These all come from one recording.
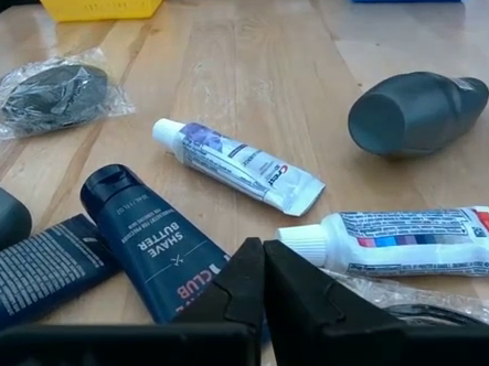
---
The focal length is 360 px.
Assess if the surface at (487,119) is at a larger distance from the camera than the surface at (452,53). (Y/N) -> N
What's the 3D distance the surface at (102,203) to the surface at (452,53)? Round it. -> approx. 32 cm
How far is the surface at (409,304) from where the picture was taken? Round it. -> approx. 14 cm
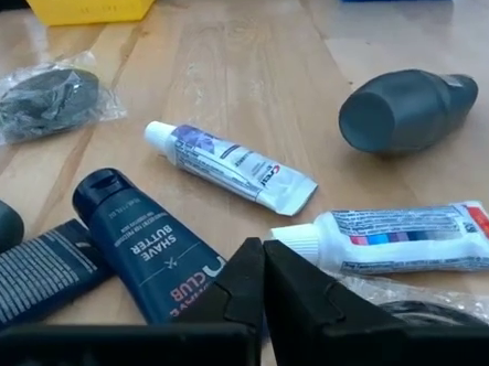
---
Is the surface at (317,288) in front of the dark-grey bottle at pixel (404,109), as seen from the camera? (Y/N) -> Y
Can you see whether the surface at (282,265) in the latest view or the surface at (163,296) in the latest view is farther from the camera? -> the surface at (163,296) in the latest view
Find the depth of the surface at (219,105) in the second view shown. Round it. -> approx. 27 cm
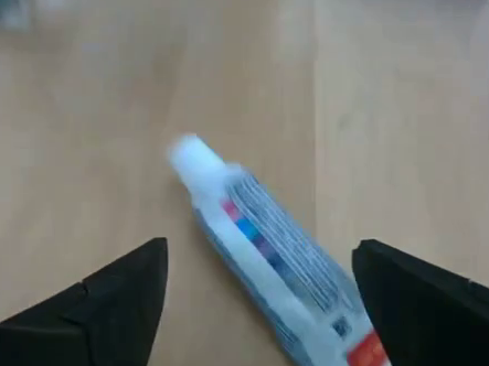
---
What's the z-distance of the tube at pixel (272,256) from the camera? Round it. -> approx. 11 cm
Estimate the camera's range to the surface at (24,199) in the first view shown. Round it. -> approx. 20 cm
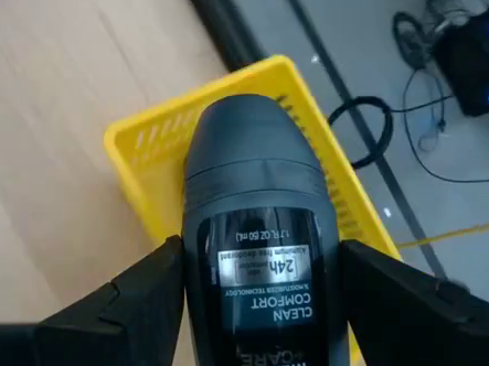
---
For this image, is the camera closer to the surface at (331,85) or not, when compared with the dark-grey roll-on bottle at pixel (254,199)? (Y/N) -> N
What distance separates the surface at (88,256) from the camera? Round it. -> approx. 18 cm
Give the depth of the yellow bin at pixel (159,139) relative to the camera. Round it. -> approx. 18 cm
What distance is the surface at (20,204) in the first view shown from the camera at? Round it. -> approx. 17 cm
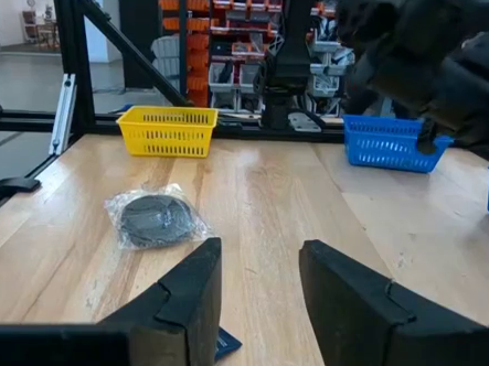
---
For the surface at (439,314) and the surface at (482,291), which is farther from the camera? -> the surface at (482,291)
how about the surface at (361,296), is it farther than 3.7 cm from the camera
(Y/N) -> Y
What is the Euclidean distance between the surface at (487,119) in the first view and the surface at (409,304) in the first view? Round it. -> approx. 16 cm
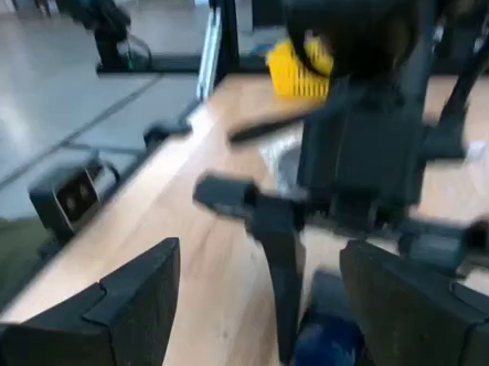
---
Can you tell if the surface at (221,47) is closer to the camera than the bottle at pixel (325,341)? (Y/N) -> N
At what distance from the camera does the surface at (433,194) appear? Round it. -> approx. 32 cm
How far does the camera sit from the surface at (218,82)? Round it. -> approx. 62 cm
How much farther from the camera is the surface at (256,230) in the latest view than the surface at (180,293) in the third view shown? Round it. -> 8 cm
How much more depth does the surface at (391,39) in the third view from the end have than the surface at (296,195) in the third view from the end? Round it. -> approx. 173 cm
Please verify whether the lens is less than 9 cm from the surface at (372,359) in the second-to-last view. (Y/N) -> Y
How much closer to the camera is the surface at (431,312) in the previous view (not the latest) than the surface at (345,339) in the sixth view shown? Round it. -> 12 cm
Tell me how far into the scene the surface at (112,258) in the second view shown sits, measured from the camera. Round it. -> approx. 15 cm
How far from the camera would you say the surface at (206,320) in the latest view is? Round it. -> approx. 23 cm
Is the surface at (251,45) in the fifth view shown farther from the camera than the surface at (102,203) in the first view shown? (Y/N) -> Y
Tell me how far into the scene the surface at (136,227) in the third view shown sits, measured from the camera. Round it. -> approx. 13 cm
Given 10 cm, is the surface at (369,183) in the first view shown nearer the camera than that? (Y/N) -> N
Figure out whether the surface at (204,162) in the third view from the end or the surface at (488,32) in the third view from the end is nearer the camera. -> the surface at (204,162) in the third view from the end
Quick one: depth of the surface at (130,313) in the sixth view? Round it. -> approx. 6 cm
